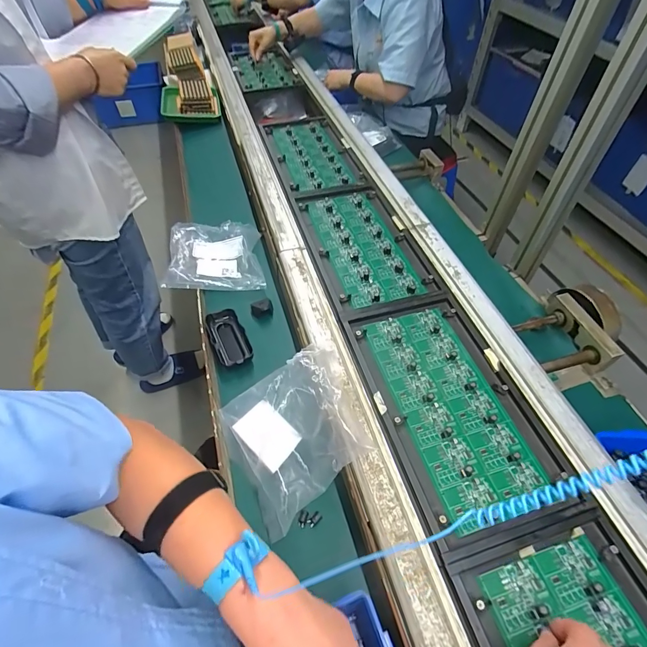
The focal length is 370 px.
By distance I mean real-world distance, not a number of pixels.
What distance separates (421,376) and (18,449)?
0.43 meters

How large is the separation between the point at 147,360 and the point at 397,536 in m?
1.01

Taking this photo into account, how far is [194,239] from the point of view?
72.9 centimetres

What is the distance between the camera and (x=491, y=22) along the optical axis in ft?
6.38

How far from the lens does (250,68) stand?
1.20 meters

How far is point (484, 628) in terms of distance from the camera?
349mm

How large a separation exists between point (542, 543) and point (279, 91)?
124.9 centimetres

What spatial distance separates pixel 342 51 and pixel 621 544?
1655 mm

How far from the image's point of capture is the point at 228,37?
1.54 m

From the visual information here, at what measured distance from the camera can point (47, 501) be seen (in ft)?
0.83

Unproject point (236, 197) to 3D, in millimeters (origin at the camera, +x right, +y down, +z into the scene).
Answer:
(-291, -421, 1247)

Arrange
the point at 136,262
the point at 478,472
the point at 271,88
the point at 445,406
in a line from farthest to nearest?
the point at 271,88, the point at 136,262, the point at 445,406, the point at 478,472

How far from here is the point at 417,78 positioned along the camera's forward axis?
109.8 centimetres

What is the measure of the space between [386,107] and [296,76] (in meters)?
0.30

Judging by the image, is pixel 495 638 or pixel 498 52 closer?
pixel 495 638

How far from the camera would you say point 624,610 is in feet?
1.18

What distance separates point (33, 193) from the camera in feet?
2.32

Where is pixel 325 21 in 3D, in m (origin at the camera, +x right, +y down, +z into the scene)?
(0.007, -0.974, 1.204)

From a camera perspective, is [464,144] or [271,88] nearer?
[271,88]

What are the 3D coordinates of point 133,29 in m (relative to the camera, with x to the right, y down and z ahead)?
(-0.408, -0.631, 0.801)

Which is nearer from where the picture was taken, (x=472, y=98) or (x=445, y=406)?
(x=445, y=406)

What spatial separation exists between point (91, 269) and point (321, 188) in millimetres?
564

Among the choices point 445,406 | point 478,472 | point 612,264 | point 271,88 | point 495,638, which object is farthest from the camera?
point 612,264
